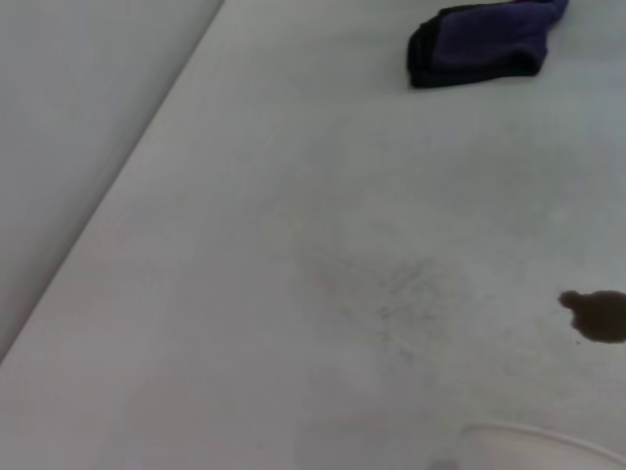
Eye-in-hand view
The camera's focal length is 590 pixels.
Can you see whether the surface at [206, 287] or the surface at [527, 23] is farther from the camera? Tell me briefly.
The surface at [527, 23] is more distant.
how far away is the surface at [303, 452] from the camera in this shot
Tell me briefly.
0.311 m or so.
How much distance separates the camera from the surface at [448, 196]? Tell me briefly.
0.405 m, roughly.
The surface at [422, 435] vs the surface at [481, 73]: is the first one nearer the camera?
yes
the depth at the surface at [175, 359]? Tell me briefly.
The depth is 0.371 m.
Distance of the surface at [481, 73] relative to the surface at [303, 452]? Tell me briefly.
It comes to 0.325 m.
